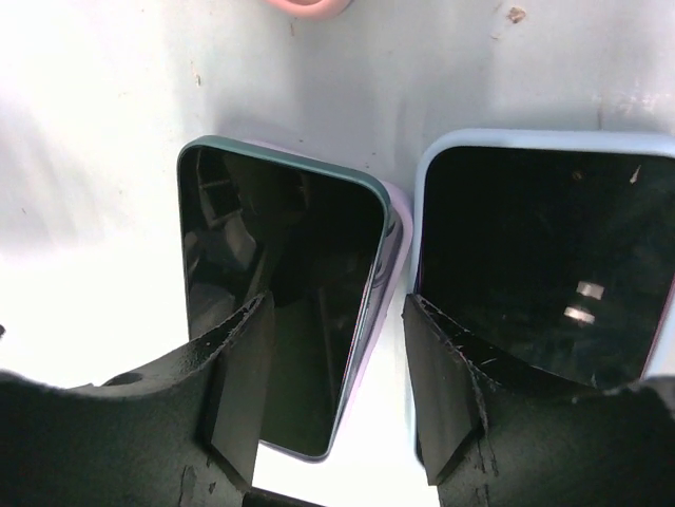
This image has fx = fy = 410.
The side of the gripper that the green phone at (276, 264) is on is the left.
